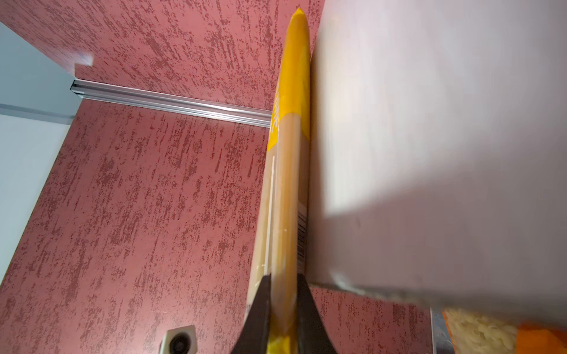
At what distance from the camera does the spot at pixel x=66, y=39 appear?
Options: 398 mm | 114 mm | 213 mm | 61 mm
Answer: 398 mm
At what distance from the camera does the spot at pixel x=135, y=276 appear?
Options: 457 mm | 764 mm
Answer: 457 mm
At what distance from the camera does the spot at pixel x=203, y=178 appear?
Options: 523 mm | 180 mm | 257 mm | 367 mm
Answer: 523 mm
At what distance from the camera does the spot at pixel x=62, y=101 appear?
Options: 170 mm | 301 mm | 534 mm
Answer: 534 mm
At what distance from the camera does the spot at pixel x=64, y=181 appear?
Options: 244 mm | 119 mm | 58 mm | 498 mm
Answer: 498 mm
